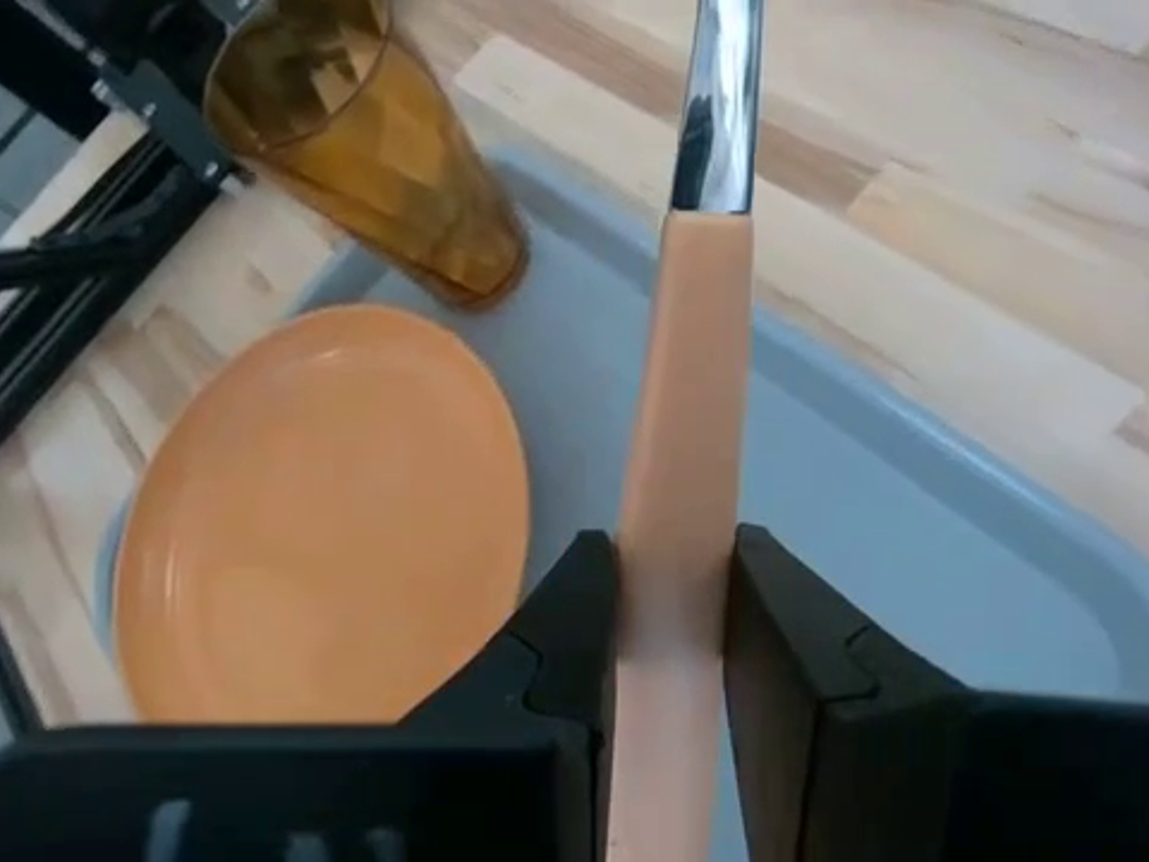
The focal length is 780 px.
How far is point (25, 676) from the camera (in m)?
0.478
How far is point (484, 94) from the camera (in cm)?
48.9
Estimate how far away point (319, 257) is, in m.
0.497
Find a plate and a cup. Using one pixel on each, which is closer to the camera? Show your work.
Plate: pixel (319, 561), depth ≈ 41.3 cm
Cup: pixel (410, 202), depth ≈ 34.0 cm
Comparison: 34.0 < 41.3
Answer: cup
